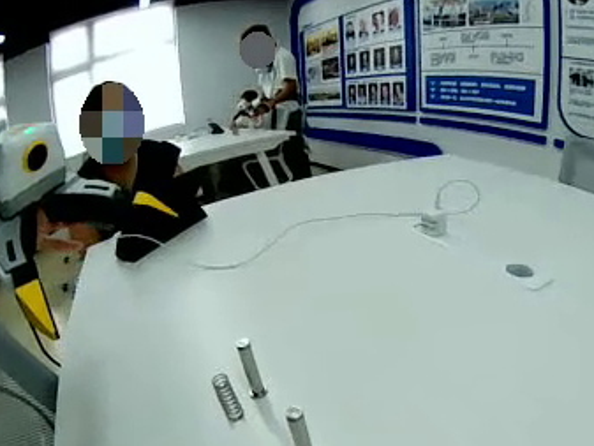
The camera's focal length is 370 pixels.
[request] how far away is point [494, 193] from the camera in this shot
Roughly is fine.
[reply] Approximately 78 cm.
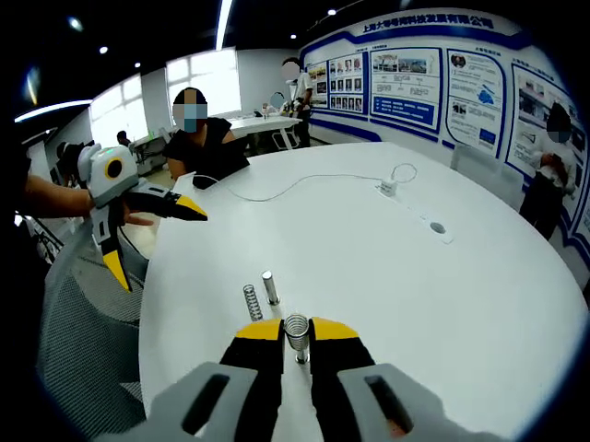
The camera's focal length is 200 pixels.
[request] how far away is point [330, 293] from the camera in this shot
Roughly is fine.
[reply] Approximately 25 cm.
